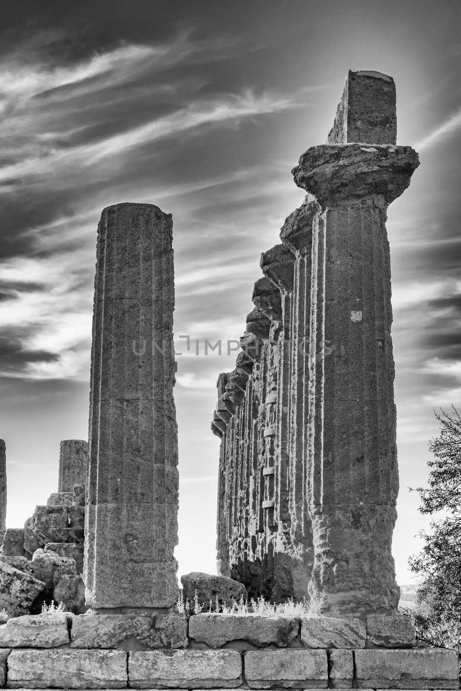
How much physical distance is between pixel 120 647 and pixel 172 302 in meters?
4.66

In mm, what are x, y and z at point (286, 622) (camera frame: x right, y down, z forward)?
(723, 3549, 11828)

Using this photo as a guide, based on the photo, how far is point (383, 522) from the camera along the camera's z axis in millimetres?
12398

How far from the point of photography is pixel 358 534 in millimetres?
12289

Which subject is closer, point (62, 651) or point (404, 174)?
point (62, 651)

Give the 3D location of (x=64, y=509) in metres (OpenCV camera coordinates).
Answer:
(-4.21, 4.16, 23.38)

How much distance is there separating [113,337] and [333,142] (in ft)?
17.8

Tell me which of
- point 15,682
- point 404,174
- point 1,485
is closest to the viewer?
point 15,682

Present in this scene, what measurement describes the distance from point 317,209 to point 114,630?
7487 mm

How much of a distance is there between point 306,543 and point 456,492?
8263mm

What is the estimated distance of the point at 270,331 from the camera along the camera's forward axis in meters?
21.6

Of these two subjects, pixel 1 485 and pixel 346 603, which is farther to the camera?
pixel 1 485

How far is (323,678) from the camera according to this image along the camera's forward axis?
11594 millimetres

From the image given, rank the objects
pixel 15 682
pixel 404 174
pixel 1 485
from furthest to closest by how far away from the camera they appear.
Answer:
pixel 1 485, pixel 404 174, pixel 15 682

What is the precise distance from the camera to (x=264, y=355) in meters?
22.3

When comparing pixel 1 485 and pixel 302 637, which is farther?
pixel 1 485

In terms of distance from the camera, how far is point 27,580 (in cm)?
1321

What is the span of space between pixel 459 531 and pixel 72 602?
34.0 ft

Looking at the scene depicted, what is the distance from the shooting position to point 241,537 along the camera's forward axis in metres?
24.6

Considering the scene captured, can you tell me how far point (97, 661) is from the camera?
1139cm

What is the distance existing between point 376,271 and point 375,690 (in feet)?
18.6

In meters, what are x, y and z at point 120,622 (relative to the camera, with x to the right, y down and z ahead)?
(-1.39, 3.49, 11.62)

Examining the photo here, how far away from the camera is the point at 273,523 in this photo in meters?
19.3
